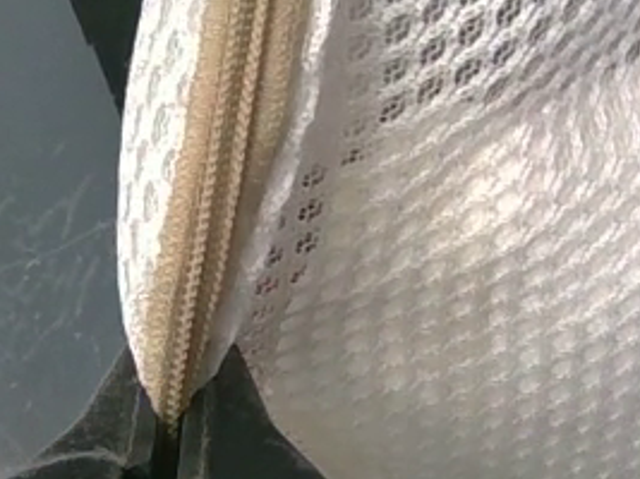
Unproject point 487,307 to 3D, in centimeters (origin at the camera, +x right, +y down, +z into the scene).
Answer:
(2.2, 0.9, 13.8)

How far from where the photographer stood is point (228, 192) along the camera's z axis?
0.106 m

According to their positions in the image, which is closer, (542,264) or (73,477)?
(73,477)

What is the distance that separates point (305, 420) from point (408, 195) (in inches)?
1.39

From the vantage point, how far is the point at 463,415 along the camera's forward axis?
0.146 metres

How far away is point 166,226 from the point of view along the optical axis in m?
0.106

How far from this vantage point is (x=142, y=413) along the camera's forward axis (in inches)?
4.20

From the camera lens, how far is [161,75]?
0.109 meters

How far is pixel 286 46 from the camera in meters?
0.108

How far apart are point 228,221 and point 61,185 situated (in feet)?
1.299

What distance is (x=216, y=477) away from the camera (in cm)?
9.0

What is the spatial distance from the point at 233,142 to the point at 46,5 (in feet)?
1.455

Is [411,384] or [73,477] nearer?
[73,477]

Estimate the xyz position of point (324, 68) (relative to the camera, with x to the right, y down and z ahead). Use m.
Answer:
(0.000, -0.019, 0.115)

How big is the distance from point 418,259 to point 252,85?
39 millimetres

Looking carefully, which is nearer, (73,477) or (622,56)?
(73,477)

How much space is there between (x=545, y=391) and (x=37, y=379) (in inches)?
14.82

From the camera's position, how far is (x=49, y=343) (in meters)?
0.478

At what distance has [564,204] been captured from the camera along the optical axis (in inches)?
5.38

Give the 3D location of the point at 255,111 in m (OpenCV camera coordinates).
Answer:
(-0.007, -0.013, 0.107)

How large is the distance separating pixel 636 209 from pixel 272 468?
2.80 inches
